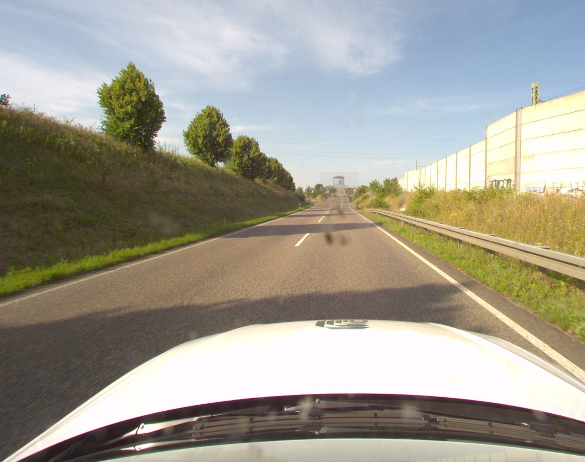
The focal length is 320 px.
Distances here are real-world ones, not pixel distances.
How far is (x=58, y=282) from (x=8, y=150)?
10.5 meters

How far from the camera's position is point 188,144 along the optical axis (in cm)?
4004

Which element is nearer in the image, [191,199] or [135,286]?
[135,286]

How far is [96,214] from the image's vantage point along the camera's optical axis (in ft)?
46.9

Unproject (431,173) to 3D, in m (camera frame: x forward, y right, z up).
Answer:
(51.50, 23.83, 9.70)

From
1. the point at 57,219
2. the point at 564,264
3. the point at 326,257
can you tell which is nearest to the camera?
the point at 564,264

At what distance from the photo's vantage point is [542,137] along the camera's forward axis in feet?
54.6

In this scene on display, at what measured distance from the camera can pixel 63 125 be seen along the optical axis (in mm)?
19872

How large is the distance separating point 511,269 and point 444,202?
16.8 meters

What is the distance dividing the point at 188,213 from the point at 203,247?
9.87m

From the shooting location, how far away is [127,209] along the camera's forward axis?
16.6m

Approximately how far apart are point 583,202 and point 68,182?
63.9ft

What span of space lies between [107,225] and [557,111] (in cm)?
2307

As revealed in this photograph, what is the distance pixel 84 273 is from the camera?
7.74 m

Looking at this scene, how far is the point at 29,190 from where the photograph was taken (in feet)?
41.7

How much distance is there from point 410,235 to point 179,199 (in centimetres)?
1537

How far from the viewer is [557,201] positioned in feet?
32.5

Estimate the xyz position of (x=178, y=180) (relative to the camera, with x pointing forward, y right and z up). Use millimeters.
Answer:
(25345, -8335, 3834)

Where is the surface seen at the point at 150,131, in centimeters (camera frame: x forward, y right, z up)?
(2546, -1056, 753)

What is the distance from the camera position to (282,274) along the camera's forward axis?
266 inches

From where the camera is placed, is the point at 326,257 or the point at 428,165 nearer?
the point at 326,257

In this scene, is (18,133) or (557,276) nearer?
(557,276)

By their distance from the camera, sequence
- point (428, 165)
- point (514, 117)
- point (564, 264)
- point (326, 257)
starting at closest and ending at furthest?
point (564, 264), point (326, 257), point (514, 117), point (428, 165)
